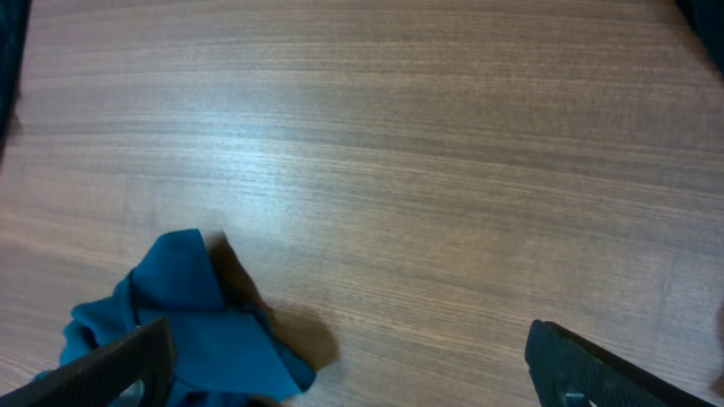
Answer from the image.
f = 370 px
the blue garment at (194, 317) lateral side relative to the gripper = left
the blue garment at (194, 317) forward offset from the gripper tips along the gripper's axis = 17 centimetres
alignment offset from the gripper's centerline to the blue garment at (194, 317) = left by 14 centimetres; down by 15 centimetres
